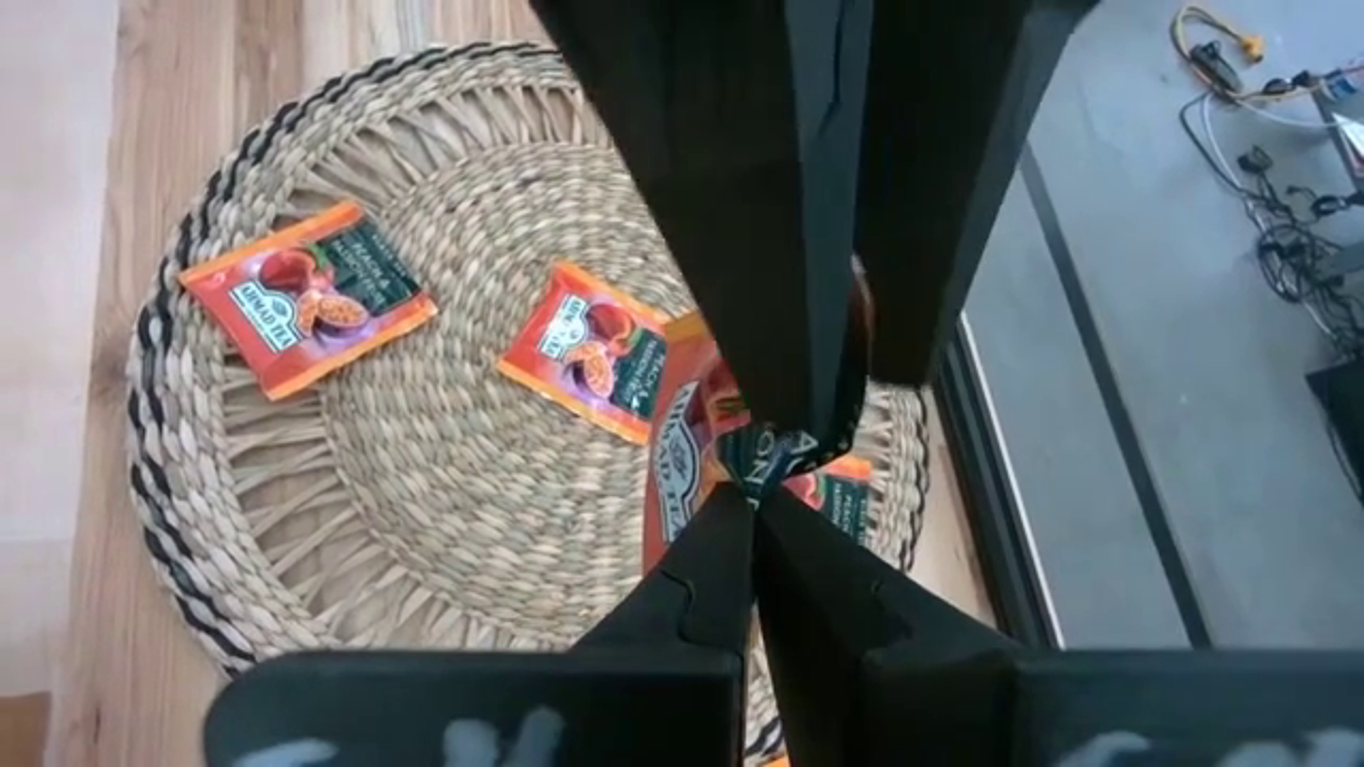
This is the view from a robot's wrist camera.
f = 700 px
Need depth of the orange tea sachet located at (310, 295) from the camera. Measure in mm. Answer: 290 millimetres
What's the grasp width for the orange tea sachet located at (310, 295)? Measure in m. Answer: 0.075 metres
